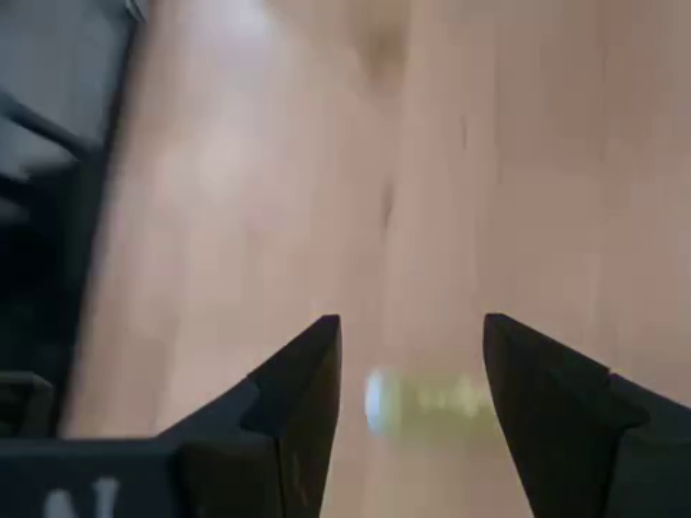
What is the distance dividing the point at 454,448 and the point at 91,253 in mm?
303

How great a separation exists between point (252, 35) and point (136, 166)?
0.14m

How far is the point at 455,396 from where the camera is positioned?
0.20 meters

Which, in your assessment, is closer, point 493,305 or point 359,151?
point 493,305

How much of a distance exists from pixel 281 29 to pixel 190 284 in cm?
18.0

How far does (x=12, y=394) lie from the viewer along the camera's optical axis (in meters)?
0.32

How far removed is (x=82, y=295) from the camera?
0.35m

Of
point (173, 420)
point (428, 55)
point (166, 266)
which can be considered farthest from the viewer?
point (166, 266)

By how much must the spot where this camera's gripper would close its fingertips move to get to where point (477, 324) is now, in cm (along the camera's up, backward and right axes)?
(-1.0, -9.4, 4.0)

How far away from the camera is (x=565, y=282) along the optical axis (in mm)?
186

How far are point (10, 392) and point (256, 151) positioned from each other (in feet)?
0.75

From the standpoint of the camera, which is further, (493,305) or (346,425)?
(346,425)

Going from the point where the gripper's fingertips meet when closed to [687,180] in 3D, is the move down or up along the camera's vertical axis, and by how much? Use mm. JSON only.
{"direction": "up", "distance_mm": 49}

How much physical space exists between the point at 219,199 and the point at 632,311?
245 mm

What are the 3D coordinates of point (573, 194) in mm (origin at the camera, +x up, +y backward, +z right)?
(27, -192, 97)

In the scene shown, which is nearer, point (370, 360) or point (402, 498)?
point (402, 498)

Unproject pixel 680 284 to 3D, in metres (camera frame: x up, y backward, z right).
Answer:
(-0.009, -0.164, 0.125)

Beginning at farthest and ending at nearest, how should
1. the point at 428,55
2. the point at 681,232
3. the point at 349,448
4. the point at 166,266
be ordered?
1. the point at 166,266
2. the point at 428,55
3. the point at 349,448
4. the point at 681,232

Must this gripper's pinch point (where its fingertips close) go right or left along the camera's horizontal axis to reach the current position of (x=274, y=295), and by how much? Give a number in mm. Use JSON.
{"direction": "left", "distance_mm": 58}

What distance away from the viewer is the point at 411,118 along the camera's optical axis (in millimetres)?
244

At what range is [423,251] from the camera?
22.4 cm

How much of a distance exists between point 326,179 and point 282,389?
0.21 meters

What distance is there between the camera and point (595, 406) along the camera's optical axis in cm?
6.2

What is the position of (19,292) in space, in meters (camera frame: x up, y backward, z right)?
(-0.025, -0.361, -0.241)

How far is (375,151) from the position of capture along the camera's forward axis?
0.829ft

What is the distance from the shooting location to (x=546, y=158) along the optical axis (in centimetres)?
20.1

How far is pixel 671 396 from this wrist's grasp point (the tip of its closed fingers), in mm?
115
